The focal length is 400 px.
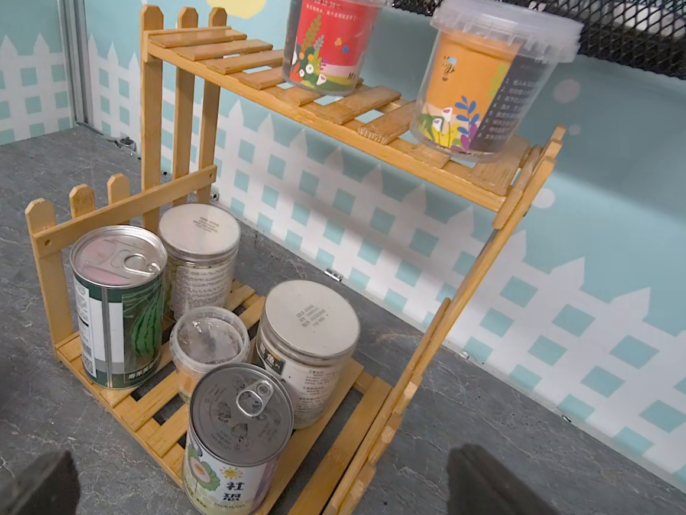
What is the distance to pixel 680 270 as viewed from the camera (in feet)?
1.536

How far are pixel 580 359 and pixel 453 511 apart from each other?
50.5 cm

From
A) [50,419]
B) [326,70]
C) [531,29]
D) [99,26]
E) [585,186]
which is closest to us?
[531,29]

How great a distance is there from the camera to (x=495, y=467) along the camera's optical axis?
0.090 m

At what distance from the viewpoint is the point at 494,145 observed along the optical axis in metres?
0.239

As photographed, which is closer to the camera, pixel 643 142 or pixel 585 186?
pixel 643 142

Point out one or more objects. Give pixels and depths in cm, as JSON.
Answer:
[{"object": "red jar", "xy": [333, 29], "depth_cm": 25.0}, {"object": "small jar", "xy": [209, 341], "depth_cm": 33.7}]

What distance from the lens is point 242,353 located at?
332 mm

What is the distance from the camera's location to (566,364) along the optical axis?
55.2 centimetres

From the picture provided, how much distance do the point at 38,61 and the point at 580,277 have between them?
90.4cm

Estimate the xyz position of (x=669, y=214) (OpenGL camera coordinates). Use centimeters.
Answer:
(30.0, 3.8, -45.3)

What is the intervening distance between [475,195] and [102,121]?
80.2 cm

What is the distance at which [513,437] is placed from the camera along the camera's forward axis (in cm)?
48.2

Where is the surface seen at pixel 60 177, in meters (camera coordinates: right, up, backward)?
(-0.463, 0.123, -0.570)

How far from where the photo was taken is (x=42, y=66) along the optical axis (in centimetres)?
64.6

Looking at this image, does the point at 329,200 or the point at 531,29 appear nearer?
the point at 531,29

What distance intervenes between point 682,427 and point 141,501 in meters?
0.573

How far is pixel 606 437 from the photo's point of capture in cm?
56.7
